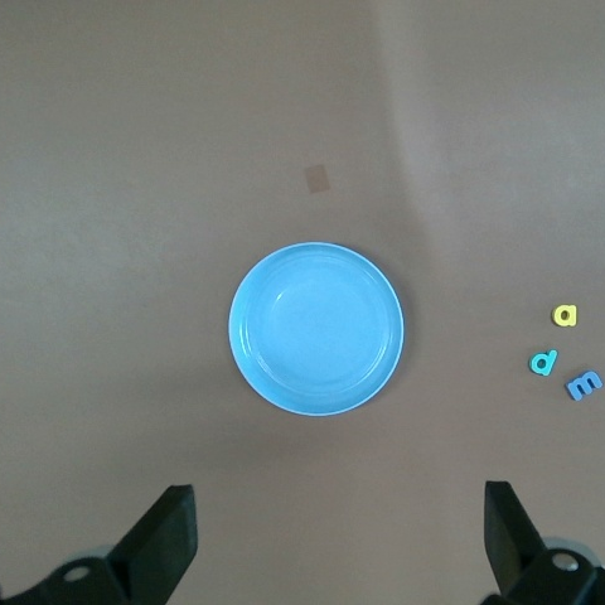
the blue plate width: 196 mm
